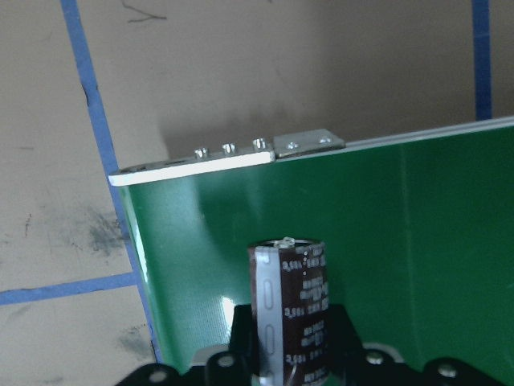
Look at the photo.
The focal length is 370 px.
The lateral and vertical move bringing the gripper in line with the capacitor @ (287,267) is 0 centimetres left and 4 centimetres up.
